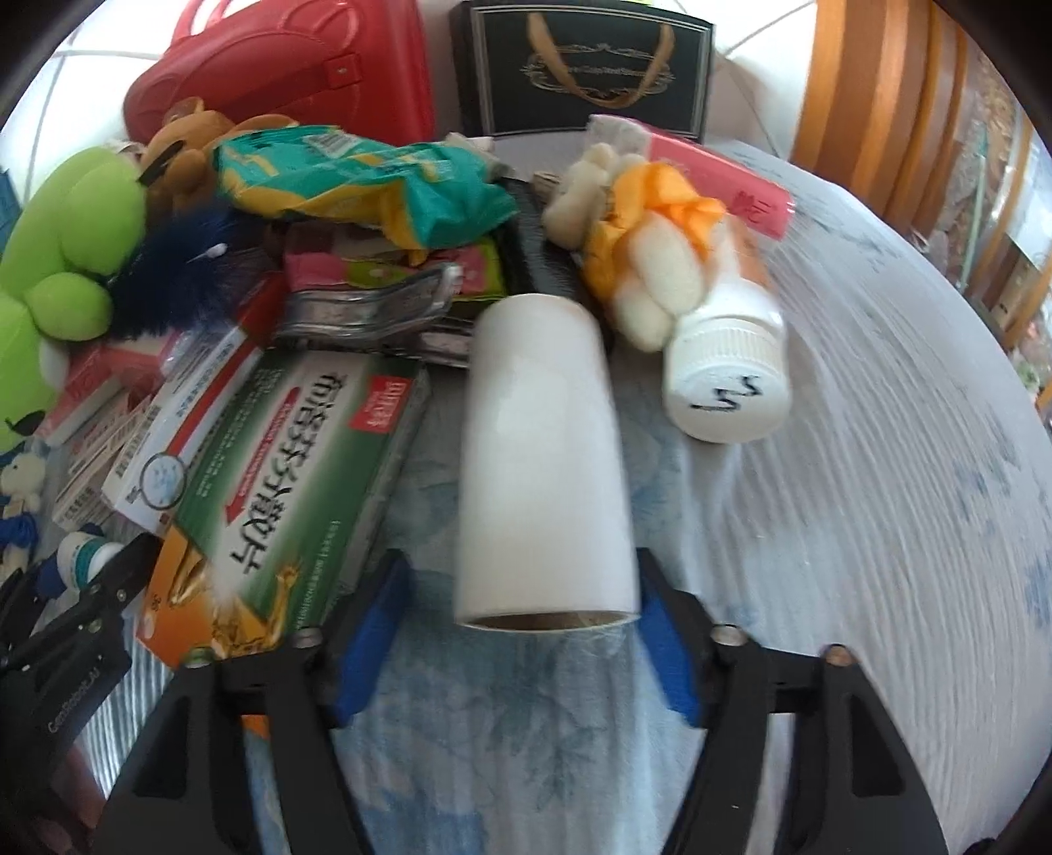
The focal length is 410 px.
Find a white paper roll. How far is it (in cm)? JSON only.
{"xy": [542, 461], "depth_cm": 9.7}
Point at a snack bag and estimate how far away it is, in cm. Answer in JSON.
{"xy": [369, 177], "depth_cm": 10.6}
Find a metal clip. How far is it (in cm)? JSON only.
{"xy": [369, 308], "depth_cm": 12.8}
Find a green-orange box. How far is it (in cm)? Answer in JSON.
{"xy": [282, 500], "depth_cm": 11.8}
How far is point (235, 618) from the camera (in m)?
0.096
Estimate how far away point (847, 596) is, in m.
0.106
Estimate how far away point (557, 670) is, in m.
0.107
